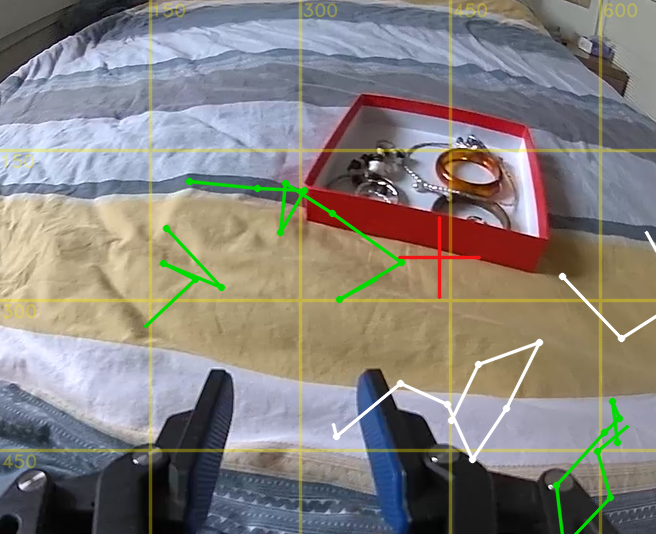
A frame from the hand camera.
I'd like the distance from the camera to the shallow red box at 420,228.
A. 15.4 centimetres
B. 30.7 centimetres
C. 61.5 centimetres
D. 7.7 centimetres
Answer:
B
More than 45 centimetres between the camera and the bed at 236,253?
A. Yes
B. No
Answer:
B
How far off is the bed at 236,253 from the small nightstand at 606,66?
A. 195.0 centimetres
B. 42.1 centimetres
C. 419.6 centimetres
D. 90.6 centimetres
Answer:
A
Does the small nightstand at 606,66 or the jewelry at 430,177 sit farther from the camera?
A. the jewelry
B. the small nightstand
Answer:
B
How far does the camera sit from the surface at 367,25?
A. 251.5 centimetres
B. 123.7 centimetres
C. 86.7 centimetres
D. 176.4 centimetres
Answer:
C
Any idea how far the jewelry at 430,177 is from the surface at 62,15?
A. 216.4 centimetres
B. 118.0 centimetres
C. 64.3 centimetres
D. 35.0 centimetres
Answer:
A
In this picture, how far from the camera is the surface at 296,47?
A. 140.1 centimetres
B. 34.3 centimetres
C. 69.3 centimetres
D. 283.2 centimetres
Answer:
C
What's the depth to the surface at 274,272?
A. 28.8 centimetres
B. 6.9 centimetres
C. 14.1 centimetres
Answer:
A
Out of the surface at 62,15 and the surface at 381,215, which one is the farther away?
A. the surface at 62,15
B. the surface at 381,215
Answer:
A
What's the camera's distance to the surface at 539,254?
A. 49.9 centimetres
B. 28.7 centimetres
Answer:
B
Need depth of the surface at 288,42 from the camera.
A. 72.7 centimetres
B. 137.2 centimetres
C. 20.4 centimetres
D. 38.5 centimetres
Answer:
A
